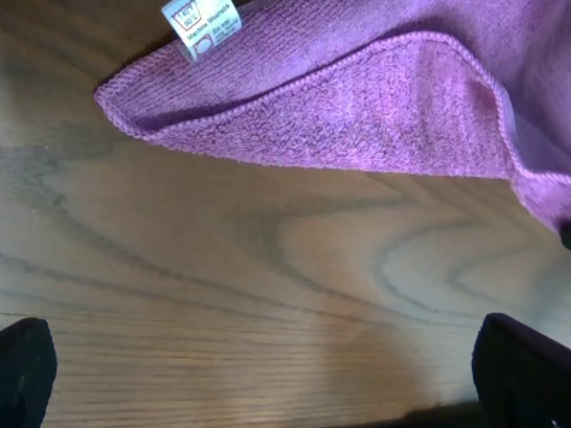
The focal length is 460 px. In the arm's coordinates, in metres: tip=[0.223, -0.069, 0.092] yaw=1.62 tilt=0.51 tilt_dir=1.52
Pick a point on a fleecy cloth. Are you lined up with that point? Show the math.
Fleecy cloth: at (471, 54)
Where the gripper would land: (122, 145)
Gap right in the image ≈ 0.174 m
Gap up in the image ≈ 0.018 m
Image right, in the arm's axes = (cos(yaw), sin(yaw)) = (cos(1.62), sin(1.62)) = (-0.049, 0.999)
Image up, in the arm's axes = (-sin(yaw), cos(yaw)) = (-0.999, -0.049)
Move = gap right × image right + gap up × image up = 0.174 × (-0.049, 0.999) + 0.018 × (-0.999, -0.049) = (-0.027, 0.173) m
Goal = tip + move = (0.223, -0.069) + (-0.027, 0.173) = (0.196, 0.104) m
Length of the move = √((-0.027)² + 0.173²) = 0.175 m
Lined up (within 0.02 m)? 0.175 ≥ 0.02, so no
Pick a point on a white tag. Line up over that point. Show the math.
White tag: at (200, 12)
Where the gripper would land: (122, 145)
Gap right in the image ≈ 0.025 m
Gap up in the image ≈ 0.051 m
Image right, in the arm's axes = (cos(yaw), sin(yaw)) = (cos(1.62), sin(1.62)) = (-0.049, 0.999)
Image up, in the arm's axes = (-sin(yaw), cos(yaw)) = (-0.999, -0.049)
Move = gap right × image right + gap up × image up = 0.025 × (-0.049, 0.999) + 0.051 × (-0.999, -0.049) = (-0.052, 0.022) m
Goal = tip + move = (0.223, -0.069) + (-0.052, 0.022) = (0.171, -0.047) m
Length of the move = √((-0.052)² + 0.022²) = 0.056 m
Lined up before the move (within 0.02 m)? 0.056 ≥ 0.02, so no
